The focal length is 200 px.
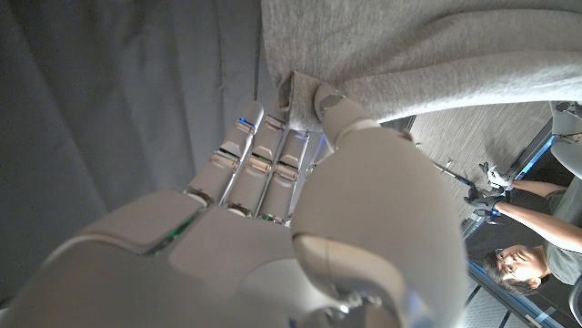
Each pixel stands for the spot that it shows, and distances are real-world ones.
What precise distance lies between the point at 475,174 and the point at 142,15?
2.183m

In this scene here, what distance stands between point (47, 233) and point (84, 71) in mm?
364

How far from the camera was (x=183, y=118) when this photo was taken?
1.524 feet

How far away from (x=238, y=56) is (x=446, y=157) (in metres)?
1.963

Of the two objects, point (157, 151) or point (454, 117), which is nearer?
point (157, 151)

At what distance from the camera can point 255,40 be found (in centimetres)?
45.8

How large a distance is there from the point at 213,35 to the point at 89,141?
0.323 metres

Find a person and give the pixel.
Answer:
(545, 226)

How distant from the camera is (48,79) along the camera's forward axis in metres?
0.344

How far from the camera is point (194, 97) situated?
45.4cm

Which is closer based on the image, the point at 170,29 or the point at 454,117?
the point at 170,29

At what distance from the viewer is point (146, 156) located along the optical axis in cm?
47.0

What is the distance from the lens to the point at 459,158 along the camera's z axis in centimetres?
167.4

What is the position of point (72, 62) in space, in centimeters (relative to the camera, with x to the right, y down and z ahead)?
(-37.0, -16.9, 34.7)

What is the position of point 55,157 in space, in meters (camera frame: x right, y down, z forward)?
(-0.460, -0.022, 0.399)

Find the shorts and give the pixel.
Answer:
[436, 46]

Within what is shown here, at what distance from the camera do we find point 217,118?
50.0cm

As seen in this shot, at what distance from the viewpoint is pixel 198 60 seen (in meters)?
0.425
